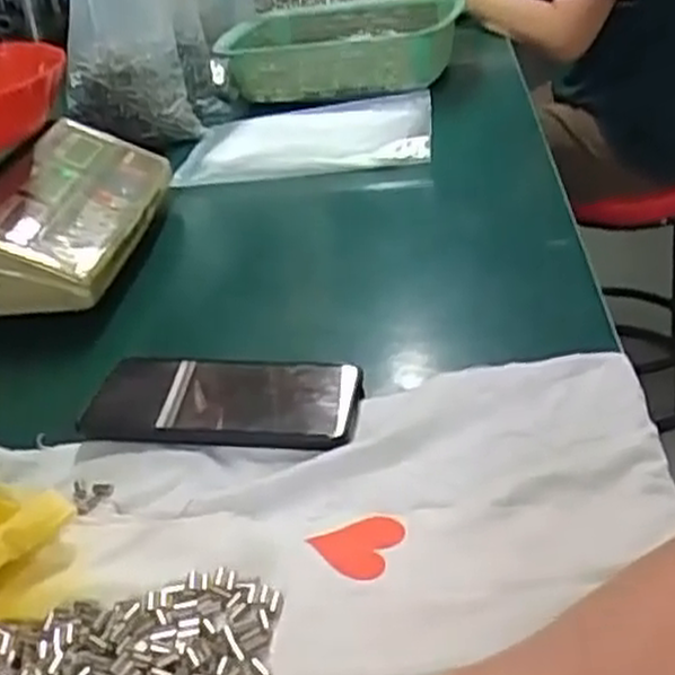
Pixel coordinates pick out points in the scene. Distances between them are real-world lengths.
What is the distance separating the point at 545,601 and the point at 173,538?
18.5 centimetres

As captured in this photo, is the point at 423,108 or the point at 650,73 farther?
the point at 650,73

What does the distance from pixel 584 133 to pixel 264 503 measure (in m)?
1.069

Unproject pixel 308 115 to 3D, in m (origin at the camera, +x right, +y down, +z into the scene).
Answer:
(-0.032, -0.249, 0.993)

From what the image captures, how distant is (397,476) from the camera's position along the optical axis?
0.469m

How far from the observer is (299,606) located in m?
0.403

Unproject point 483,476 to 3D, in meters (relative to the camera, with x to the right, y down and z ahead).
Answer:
(0.077, 0.073, 0.461)

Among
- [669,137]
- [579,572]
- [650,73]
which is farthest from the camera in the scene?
[669,137]

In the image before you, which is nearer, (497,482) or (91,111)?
(497,482)

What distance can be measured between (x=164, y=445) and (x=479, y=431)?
0.182m

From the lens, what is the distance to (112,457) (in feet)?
1.680

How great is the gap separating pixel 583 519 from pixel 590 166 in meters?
1.106

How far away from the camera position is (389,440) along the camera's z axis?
49.1cm

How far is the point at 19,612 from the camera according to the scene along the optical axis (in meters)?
0.422

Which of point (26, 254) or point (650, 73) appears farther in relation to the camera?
point (650, 73)

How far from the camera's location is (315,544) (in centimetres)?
43.5

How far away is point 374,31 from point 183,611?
901 millimetres

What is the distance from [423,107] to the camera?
0.936m

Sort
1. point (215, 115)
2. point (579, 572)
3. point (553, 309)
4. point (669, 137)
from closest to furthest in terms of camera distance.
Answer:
point (579, 572) < point (553, 309) < point (215, 115) < point (669, 137)

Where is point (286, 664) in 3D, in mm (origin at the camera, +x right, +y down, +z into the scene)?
(-22, 140, 376)

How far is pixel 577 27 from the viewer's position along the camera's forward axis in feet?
3.831

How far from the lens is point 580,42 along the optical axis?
119.0 centimetres

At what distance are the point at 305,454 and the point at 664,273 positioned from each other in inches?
61.04
